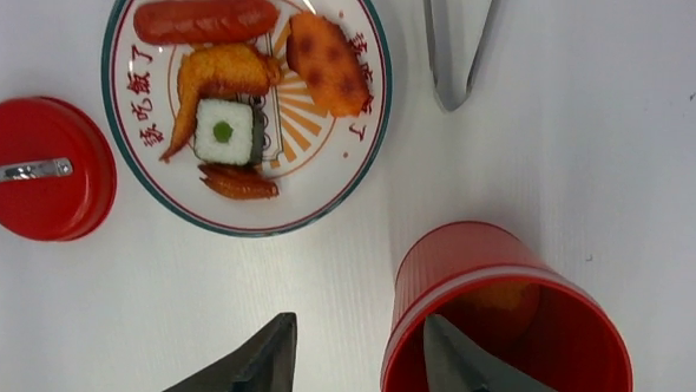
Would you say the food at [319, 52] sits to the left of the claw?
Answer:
yes
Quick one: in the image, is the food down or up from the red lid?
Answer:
up
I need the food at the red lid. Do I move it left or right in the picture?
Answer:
left
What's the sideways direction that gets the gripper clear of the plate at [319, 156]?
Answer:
right
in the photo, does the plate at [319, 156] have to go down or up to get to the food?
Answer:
up
